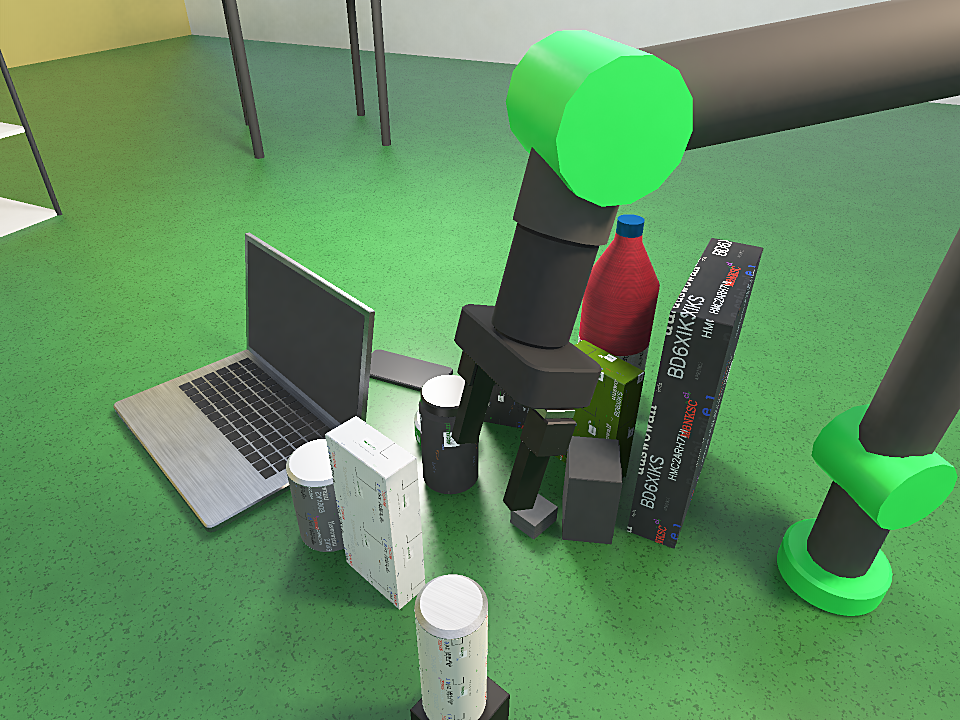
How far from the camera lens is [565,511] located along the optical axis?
0.721m

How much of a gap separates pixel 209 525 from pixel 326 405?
222mm

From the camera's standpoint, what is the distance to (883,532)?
62.9 cm

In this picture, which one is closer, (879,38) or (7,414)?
(879,38)

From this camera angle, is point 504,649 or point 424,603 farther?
point 504,649

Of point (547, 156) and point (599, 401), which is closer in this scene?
point (547, 156)

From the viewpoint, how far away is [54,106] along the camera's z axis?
2391 millimetres

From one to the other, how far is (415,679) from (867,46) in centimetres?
60.4

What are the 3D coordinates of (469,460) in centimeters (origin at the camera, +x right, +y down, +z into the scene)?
(-1.3, 12.0, 78.0)

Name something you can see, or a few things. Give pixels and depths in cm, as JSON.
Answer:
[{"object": "phone", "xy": [404, 369], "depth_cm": 101.2}, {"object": "box", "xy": [691, 386], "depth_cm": 62.1}]

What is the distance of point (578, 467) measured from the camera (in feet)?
2.315

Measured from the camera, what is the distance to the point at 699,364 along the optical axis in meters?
0.605

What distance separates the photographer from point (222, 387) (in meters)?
0.963

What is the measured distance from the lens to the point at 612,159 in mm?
357

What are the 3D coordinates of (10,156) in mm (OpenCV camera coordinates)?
(-1373, -595, 1903)

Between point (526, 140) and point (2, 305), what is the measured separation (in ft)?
3.928

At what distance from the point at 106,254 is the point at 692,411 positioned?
1.259m

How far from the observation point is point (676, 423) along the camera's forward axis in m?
0.650
